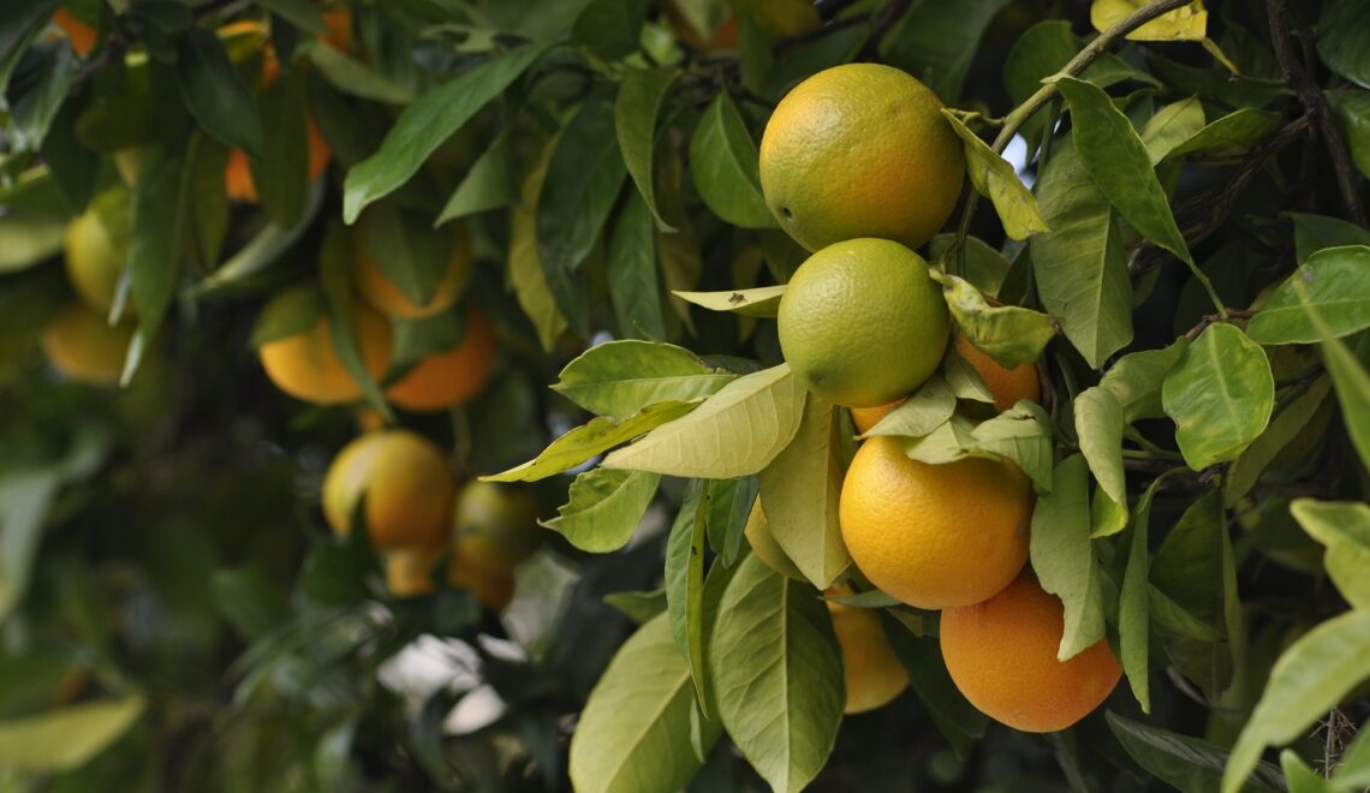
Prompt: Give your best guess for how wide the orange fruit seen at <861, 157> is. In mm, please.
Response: My estimate is 77 mm.

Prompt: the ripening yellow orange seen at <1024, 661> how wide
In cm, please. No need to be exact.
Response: 7 cm or so.

